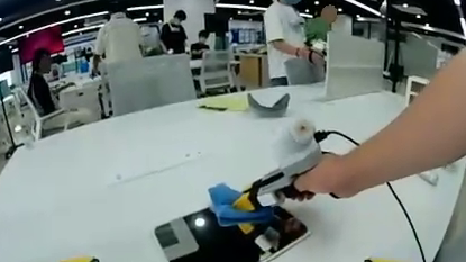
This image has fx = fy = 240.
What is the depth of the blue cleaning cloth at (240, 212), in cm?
45.1
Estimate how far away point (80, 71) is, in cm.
534.8
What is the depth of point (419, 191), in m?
0.447
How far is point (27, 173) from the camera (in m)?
0.597
